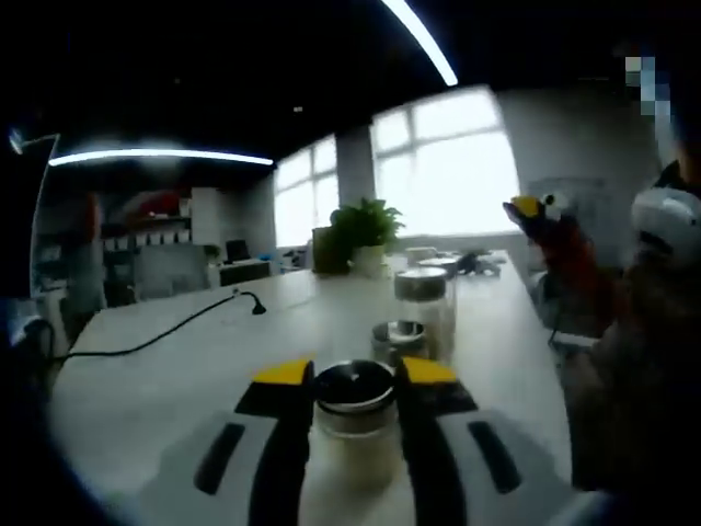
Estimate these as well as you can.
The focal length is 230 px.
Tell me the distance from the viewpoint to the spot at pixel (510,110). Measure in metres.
1.739m
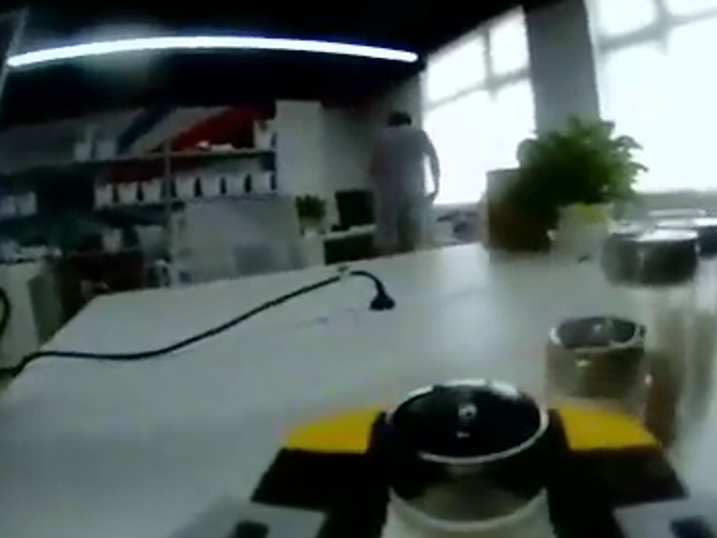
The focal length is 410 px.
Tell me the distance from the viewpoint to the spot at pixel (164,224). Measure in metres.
4.786m
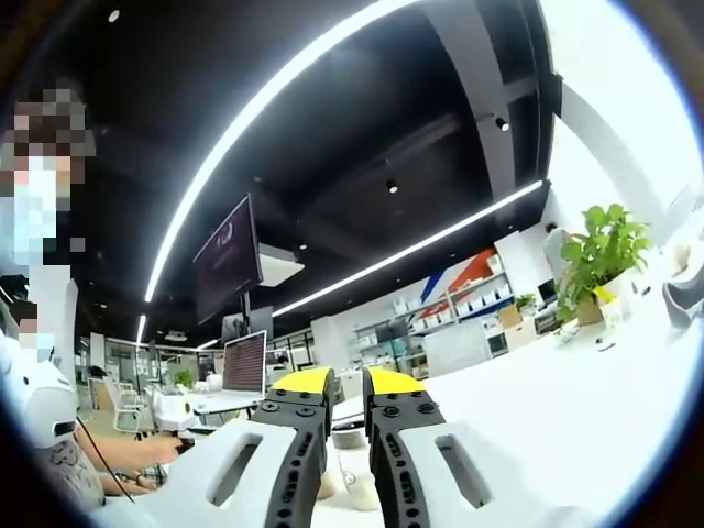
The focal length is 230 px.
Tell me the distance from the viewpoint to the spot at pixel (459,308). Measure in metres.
4.984m
